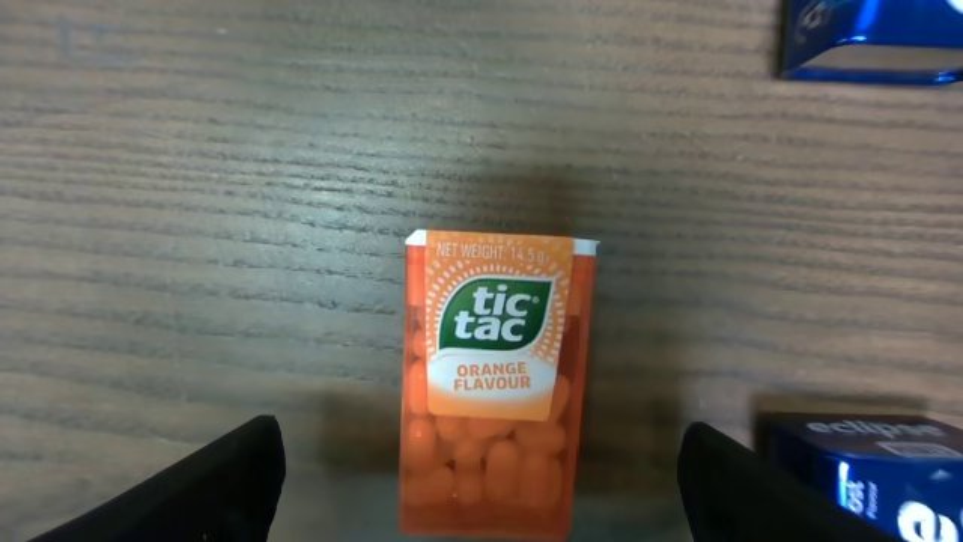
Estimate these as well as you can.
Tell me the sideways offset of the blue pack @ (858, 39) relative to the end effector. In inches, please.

Right 2.7 inches.

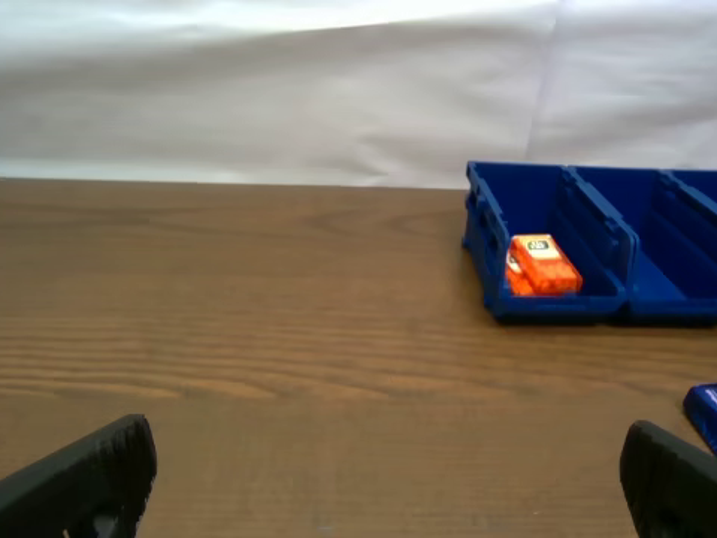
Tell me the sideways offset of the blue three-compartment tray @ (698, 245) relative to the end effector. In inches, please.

Right 10.2 inches.

